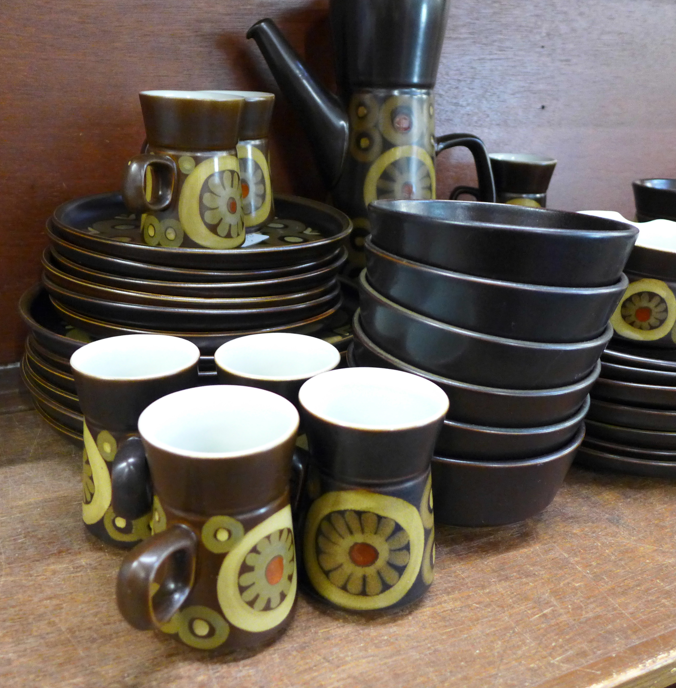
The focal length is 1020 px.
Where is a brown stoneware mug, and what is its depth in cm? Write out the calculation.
Pixel: (216, 521)
Endpoints: (206, 649), (226, 386)
Apparent span = √((226 − 206)² + (649 − 386)²) = 264 px
Real span ≈ 12.9 cm
Distance from the camera = focal length × real span ÷ apparent span = 1020 × 12.9 ÷ 264 = 49.8 cm
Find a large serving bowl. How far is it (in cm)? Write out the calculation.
Pixel: (505, 241)
Endpoints: (371, 225), (628, 254)
Apparent span = √((628 − 371)² + (254 − 225)²) = 259 px
Real span ≈ 13.6 cm
Distance from the camera = focal length × real span ÷ apparent span = 1020 × 13.6 ÷ 259 = 53.6 cm
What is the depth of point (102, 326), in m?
0.629
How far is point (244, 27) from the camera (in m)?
0.739
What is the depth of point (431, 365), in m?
0.563
